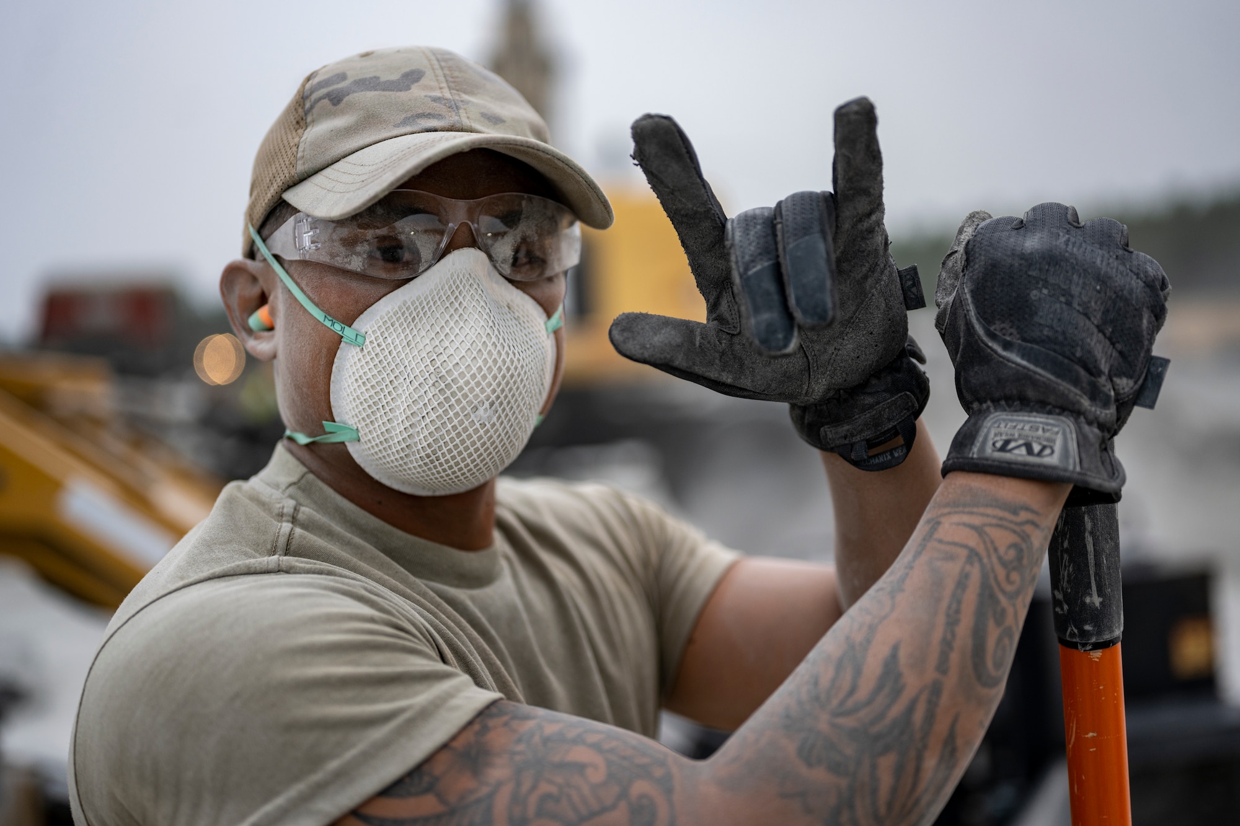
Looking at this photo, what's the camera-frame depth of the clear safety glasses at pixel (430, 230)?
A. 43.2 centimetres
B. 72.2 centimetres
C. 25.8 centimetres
B. 72.2 centimetres
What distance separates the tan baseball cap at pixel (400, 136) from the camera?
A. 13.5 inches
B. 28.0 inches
B. 28.0 inches
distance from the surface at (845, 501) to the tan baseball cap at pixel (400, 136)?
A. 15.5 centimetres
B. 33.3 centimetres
B. 33.3 centimetres
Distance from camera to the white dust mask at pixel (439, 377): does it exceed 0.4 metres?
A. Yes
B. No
A. Yes
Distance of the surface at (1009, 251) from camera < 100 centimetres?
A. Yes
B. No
A. Yes
